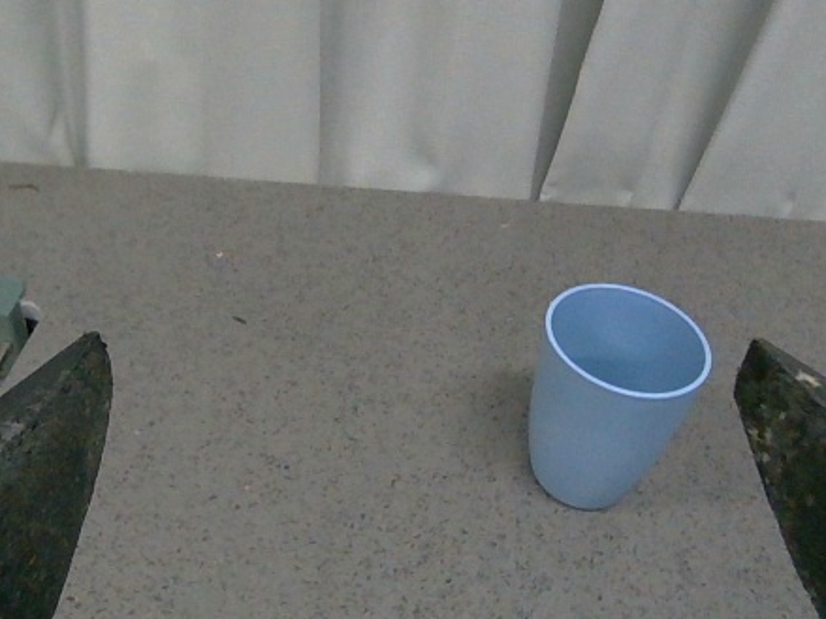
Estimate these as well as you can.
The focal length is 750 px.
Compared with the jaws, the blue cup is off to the right.
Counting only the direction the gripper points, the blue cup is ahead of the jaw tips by ten inches.
